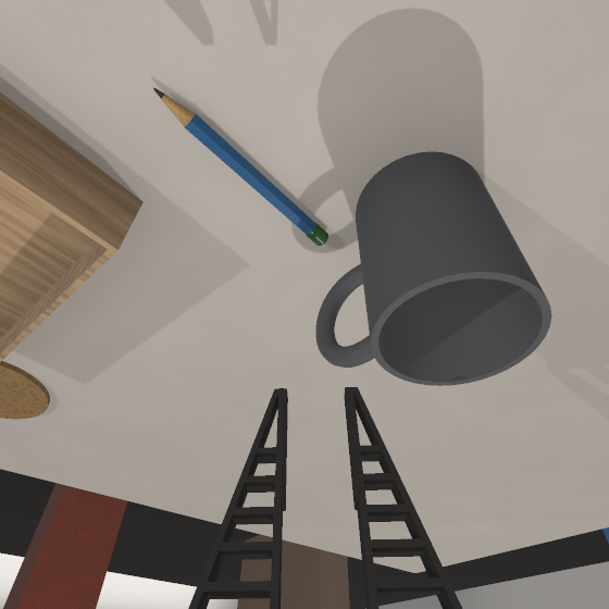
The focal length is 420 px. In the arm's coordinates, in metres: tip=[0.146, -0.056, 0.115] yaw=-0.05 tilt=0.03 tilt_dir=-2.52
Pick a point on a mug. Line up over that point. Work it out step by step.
Mug: at (425, 247)
Spot straight below the gripper: (315, 202)
Gap right in the picture ≈ 0.041 m
Gap up in the picture ≈ 0.024 m (measured in the arm's xy plane; from this camera angle, the point appears below the landing spot)
Picture right, in the arm's axes = (cos(yaw), sin(yaw)) = (cos(-0.05), sin(-0.05)) = (0.999, -0.050)
Picture up, in the arm's axes = (-sin(yaw), cos(yaw)) = (0.050, 0.999)
Move = gap right * picture right + gap up * picture up = 0.041 * (0.999, -0.050) + 0.024 * (0.050, 0.999) = (0.042, 0.022) m
New position = tip + move = (0.146, -0.056) + (0.042, 0.022) = (0.188, -0.034) m
Length of the move = sqrt(0.042^2 + 0.022^2) = 0.047 m
Lined up before the move (within 0.02 m)? 0.047 >= 0.02, so no
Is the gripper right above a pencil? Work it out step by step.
Pencil: at (245, 169)
Spot straight below the gripper: (315, 202)
Gap right in the picture ≈ -0.032 m
Gap up in the picture ≈ 0.023 m
Picture right, in the arm's axes = (cos(yaw), sin(yaw)) = (cos(-0.05), sin(-0.05)) = (0.999, -0.050)
Picture up, in the arm's axes = (-sin(yaw), cos(yaw)) = (0.050, 0.999)
Move = gap right * picture right + gap up * picture up = -0.032 * (0.999, -0.050) + 0.023 * (0.050, 0.999) = (-0.031, 0.025) m
New position = tip + move = (0.146, -0.056) + (-0.031, 0.025) = (0.115, -0.031) m
Length of the move = sqrt((-0.031)^2 + 0.025^2) = 0.040 m
Lined up (within 0.02 m)? 0.040 >= 0.02, so no
